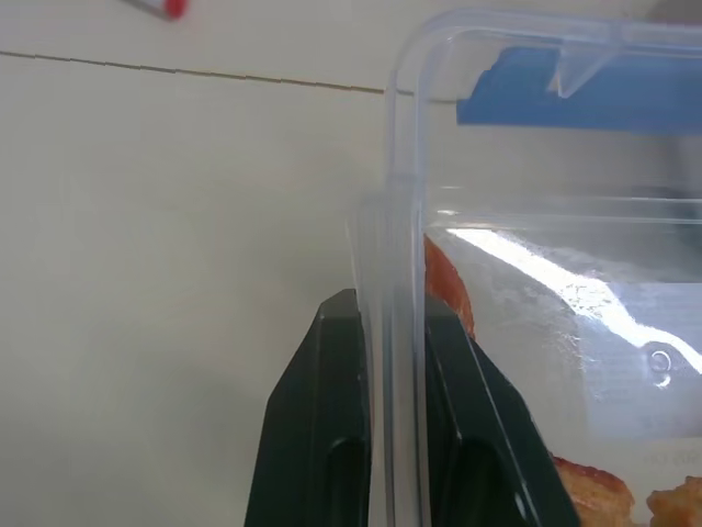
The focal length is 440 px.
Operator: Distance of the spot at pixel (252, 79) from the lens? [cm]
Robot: 21.6
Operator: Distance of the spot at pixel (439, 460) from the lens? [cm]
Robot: 6.5
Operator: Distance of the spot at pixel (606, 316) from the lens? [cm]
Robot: 12.3
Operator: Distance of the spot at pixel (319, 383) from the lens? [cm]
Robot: 6.5
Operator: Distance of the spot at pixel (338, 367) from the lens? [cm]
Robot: 6.7
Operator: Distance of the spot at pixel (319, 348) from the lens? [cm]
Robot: 7.0
